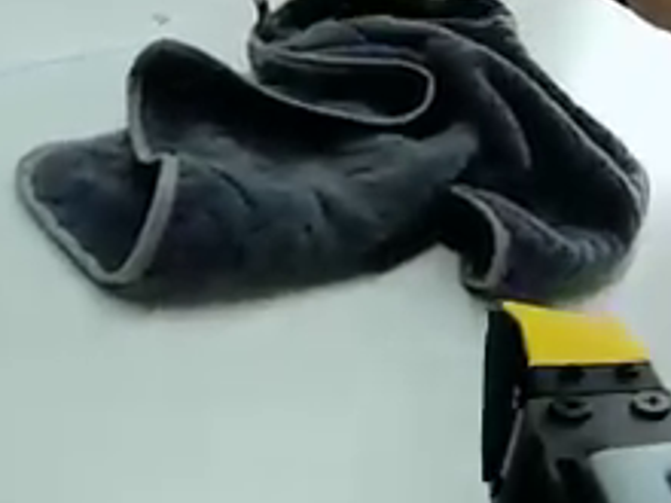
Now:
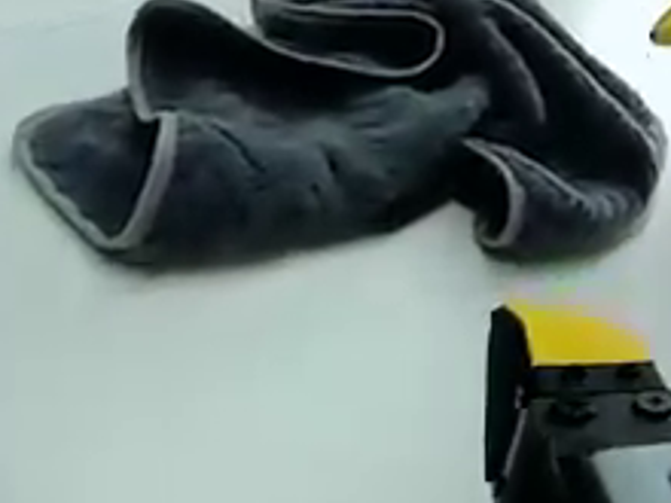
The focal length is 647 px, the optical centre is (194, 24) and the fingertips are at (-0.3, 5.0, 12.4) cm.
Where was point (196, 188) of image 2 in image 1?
[195, 228]
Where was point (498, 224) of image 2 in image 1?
[483, 266]
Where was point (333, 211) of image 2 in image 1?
[326, 251]
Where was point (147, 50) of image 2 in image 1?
[147, 93]
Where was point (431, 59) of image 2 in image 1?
[422, 107]
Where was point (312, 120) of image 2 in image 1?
[306, 164]
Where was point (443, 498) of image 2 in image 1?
out of view
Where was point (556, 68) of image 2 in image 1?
[543, 118]
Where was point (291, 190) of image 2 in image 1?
[285, 230]
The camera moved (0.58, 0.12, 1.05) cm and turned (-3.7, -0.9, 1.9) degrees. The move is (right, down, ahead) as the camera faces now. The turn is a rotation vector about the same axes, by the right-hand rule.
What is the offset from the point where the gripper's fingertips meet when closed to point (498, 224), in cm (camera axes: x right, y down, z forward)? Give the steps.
Match in image 1: (483, 266)
Lens distortion: too large to triangulate
Depth ≈ 24.6 cm
Right of the camera ≈ 13.1 cm
Down from the camera ≈ 8.5 cm
Offset = (right, down, depth) - fingertips = (13.1, 8.5, 24.6) - (-0.3, 5.0, 12.4) = (13.4, 3.5, 12.2) cm
Between the fingers? no
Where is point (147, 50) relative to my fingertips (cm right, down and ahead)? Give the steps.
Match in image 1: (147, 93)
Lens distortion: small
Corrected for the turn = (147, 93) rotated by (3.7, 0.9, -1.9) degrees = (159, 52)
Parallax in x = 159 - 147 = 12 px
Pixels from centre = 159 - 194 = -35 px
Depth = (focal length × move right - pixels from centre × move ahead) / parallax = (647 × 0.58 - (-35) × 1.05) / 12 = (375.26 - (-36.75)) / 12 = 412.01 / 12 = 34.3 cm
Right of the camera = (x - centre x) × depth / focal length = (147 - 194) × 34.3 / 647 = -2.5 cm
Down from the camera = (y - centre y) × depth / focal length = (50 - 24) × 34.3 / 647 = 1.4 cm
Offset = (right, down, depth) - fingertips = (-2.5, 1.4, 34.3) - (-0.3, 5.0, 12.4) = (-2.2, -3.6, 21.9) cm
Between the fingers? no
